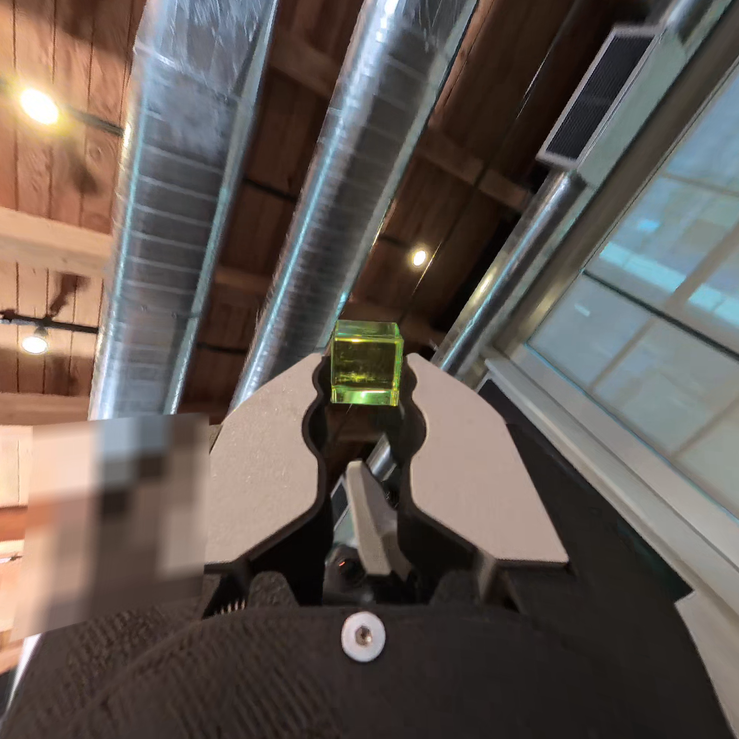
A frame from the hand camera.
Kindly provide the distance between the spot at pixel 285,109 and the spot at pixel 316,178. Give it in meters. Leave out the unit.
0.670

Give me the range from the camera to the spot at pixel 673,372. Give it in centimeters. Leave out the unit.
244.1

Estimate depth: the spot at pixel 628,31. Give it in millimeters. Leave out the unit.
1998

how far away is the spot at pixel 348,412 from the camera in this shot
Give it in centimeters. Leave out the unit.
374.8

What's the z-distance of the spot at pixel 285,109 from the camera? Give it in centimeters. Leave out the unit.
211.5

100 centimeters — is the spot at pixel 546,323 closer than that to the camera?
no

